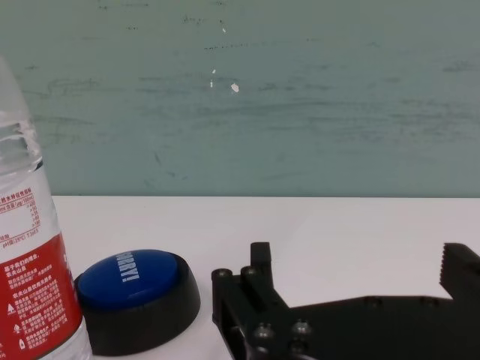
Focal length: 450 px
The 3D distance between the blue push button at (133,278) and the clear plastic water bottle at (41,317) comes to 7.2 cm.
